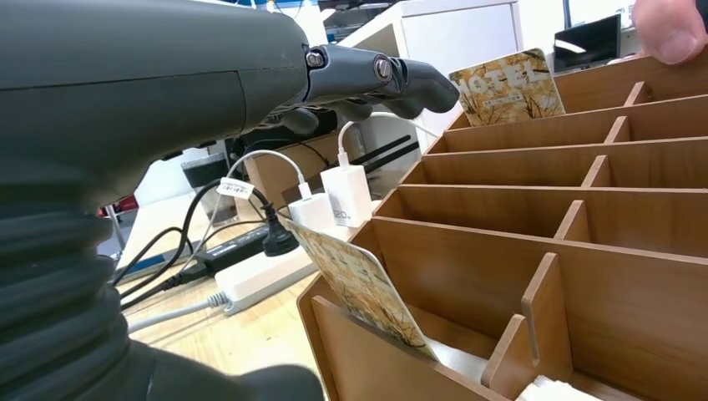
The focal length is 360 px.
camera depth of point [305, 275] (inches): 14.2
